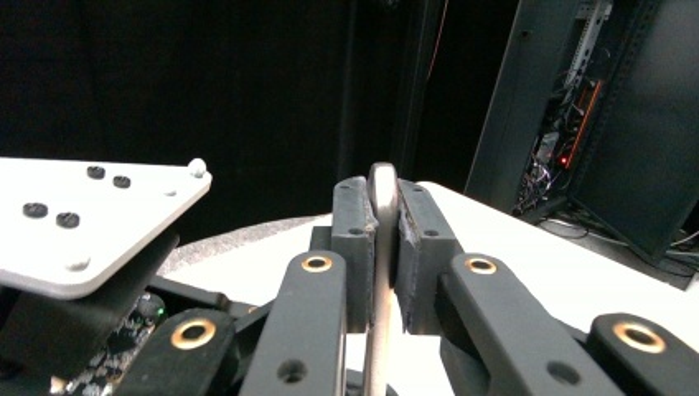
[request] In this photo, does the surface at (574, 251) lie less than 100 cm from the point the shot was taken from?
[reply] yes
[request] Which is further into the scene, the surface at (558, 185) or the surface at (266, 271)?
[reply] The surface at (558, 185) is further.
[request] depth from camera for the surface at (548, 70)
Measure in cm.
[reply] About 129 cm.
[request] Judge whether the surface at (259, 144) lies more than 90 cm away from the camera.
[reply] yes
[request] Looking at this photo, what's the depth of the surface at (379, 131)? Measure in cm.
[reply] Around 151 cm.
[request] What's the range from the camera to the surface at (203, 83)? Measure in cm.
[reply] Around 108 cm.
